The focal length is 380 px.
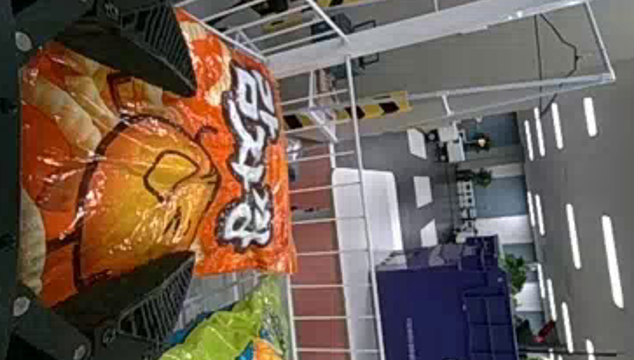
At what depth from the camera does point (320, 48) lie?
32.1 centimetres

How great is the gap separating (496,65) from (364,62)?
2.146ft

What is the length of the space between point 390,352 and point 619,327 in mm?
5903

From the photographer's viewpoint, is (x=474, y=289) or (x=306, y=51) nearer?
(x=306, y=51)

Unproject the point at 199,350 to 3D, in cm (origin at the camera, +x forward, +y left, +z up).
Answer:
(19.9, 6.0, -8.8)

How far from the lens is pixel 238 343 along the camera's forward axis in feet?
0.754

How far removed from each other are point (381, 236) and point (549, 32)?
1305mm

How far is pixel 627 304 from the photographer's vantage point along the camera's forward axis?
467.4cm

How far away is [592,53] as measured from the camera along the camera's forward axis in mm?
1527

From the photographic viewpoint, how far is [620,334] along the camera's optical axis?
4.920 metres

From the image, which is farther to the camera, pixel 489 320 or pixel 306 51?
pixel 489 320

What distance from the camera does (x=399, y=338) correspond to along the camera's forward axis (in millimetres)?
934

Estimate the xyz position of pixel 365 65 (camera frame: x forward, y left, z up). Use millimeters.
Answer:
(2003, -264, 613)

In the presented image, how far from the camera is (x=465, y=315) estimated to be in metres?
0.850

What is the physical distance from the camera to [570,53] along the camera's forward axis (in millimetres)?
1592

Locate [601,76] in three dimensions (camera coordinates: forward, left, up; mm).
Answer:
(1191, -948, 346)

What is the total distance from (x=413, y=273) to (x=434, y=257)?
10.6 centimetres

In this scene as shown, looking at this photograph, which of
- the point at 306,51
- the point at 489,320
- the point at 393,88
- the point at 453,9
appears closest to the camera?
the point at 453,9

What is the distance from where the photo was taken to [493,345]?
823 millimetres

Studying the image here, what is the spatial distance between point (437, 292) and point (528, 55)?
1356 mm

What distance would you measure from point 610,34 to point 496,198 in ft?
29.193

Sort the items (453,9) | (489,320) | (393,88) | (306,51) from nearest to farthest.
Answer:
(453,9) < (306,51) < (489,320) < (393,88)

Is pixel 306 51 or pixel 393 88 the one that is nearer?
pixel 306 51
